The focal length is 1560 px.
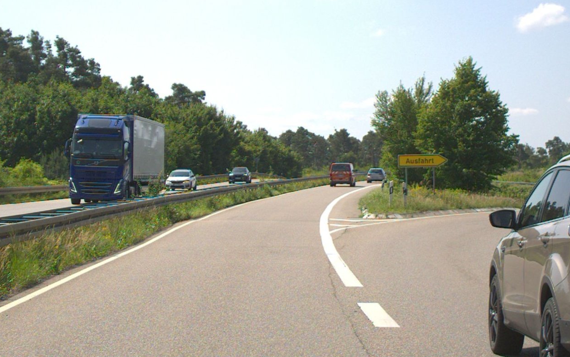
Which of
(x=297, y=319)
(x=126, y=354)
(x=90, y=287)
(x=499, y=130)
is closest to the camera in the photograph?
(x=126, y=354)

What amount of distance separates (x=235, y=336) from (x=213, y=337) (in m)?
0.21

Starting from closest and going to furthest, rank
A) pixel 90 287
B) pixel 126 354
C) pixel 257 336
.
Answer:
pixel 126 354 → pixel 257 336 → pixel 90 287

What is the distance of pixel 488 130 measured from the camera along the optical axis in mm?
73074

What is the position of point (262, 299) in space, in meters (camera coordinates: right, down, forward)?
(-0.28, 1.46, 19.10)

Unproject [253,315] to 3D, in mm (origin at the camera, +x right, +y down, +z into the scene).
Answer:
(-343, 1475, 16975)

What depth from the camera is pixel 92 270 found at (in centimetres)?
2412

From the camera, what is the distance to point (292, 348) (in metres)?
13.8

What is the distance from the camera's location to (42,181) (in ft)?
251

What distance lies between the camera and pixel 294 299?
1923 cm

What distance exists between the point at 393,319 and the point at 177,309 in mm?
2501

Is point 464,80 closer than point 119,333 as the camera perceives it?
No

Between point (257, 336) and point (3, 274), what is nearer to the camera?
point (257, 336)

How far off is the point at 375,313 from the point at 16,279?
5264mm

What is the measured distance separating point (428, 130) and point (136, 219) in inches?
1618

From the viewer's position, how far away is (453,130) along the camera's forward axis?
7397 centimetres

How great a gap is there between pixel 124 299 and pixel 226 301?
1.25m

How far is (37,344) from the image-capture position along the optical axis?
45.3ft

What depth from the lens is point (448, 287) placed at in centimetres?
2135

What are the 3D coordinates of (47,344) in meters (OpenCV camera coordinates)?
(-2.14, 1.48, 13.97)

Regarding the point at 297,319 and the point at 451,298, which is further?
the point at 451,298

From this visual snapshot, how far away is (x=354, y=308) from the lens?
59.8ft

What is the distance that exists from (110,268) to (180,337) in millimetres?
10198
